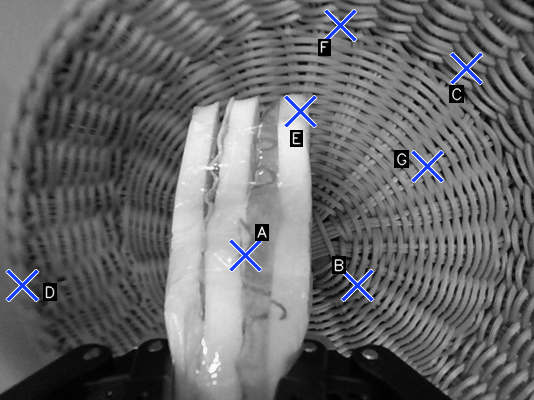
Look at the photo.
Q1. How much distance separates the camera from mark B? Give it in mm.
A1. Its depth is about 197 millimetres.

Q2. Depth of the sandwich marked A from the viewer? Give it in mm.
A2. Looks like 118 millimetres.

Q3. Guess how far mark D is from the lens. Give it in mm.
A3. About 174 millimetres.

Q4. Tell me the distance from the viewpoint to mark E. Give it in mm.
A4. It's roughly 144 millimetres from the lens.

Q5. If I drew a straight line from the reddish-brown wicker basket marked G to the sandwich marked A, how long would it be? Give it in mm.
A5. Estimated: 114 millimetres.

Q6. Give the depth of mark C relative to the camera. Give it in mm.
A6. The camera is 162 millimetres from mark C.

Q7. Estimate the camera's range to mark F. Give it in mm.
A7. I'd estimate 170 millimetres.

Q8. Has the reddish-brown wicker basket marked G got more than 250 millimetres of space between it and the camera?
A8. no

